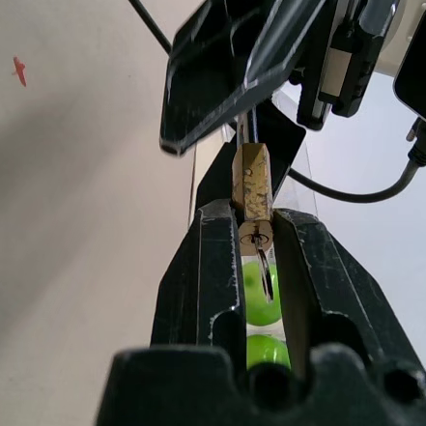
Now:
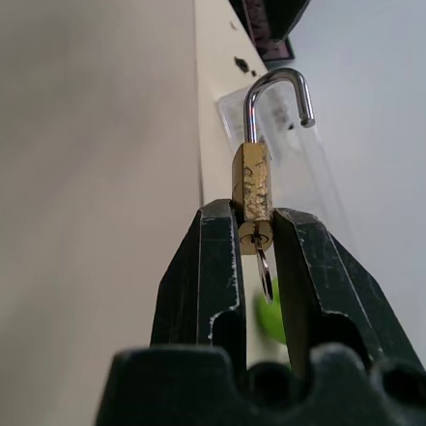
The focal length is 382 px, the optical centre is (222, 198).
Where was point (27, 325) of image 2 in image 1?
[24, 245]
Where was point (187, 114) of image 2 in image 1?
hidden
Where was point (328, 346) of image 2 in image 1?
on the gripper
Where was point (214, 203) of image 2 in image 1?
on the gripper
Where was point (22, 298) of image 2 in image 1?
[23, 226]
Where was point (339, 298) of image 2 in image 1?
on the gripper
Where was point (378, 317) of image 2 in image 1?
on the gripper
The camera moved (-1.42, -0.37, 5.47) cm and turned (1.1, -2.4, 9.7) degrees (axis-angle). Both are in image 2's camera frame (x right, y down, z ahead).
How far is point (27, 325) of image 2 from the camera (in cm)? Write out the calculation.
Same point in image 1: (24, 245)
Lens distortion: small
Without the rotation = (24, 245) rotated by (-1.1, 2.4, -9.7) degrees = (54, 282)
Disparity in y = 282 - 325 = -43 px
Pixels from centre = 282 - 198 = 84 px
Depth = (focal length * move down - pixels from centre * move ahead) / disparity = (382 * (-0.37) - 84 * 5.47) / (-43) = (-141.34 - 459.48) / (-43) = -600.82 / (-43) = 14.0 cm
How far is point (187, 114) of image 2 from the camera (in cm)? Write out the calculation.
Same point in image 1: hidden, so can't triangulate
Depth by eye ≈ 35.4 cm
